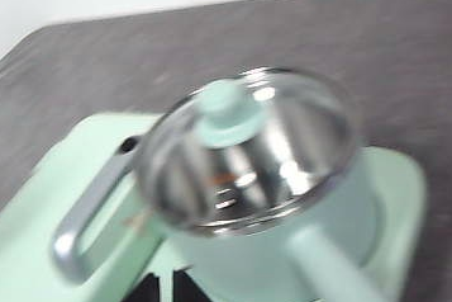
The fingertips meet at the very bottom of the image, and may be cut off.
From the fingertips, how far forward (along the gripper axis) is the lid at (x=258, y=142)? 251 mm ahead.
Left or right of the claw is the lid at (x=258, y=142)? Right, judging by the image.
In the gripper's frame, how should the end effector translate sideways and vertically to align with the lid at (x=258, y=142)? The gripper should go 63 mm right and 57 mm down.
